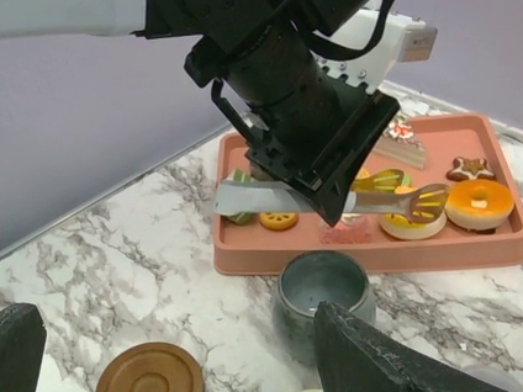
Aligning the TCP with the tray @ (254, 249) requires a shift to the right.
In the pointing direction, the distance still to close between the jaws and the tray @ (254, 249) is 0.30m.
